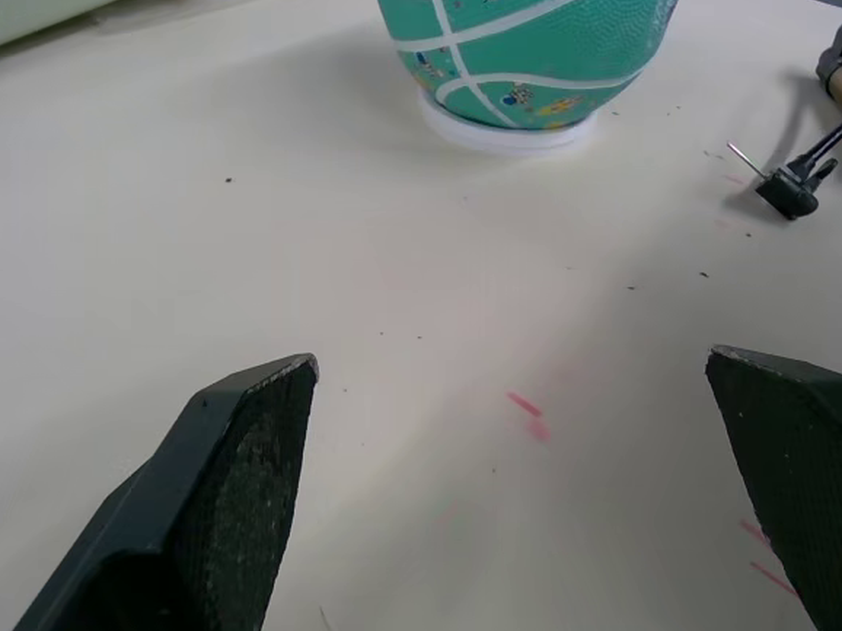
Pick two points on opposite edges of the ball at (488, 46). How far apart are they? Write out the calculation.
Actual size ≈ 13.9 cm
Endpoints: (395, 46), (659, 46)
Size in the image = 659 - 395 = 264 px
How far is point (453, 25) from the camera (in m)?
0.27
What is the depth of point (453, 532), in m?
0.16
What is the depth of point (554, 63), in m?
0.28
